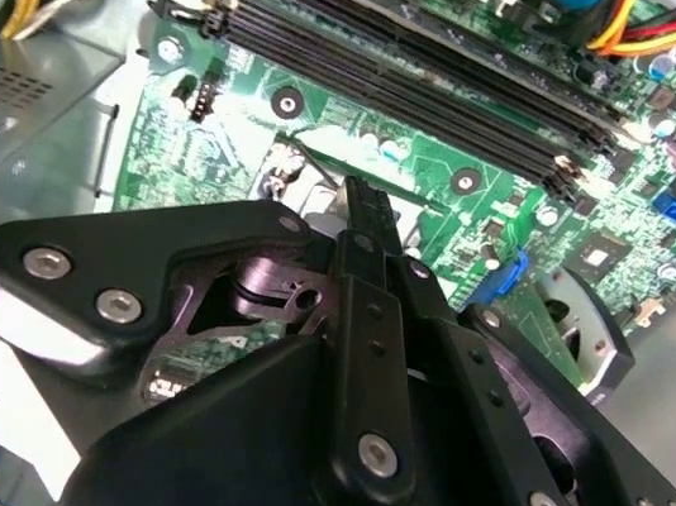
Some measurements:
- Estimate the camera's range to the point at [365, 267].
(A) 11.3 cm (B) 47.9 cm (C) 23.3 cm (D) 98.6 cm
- A
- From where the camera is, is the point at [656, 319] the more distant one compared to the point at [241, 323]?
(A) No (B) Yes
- B
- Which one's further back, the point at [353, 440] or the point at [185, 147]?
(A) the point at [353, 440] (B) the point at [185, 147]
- B
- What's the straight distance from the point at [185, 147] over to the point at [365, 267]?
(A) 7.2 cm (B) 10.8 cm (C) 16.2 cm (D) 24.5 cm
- B
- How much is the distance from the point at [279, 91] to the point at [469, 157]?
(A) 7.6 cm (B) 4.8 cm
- A
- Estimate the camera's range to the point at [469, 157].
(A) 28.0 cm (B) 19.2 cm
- B
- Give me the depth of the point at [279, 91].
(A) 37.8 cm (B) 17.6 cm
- B
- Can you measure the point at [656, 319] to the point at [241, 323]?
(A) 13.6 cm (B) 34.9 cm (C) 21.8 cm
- C
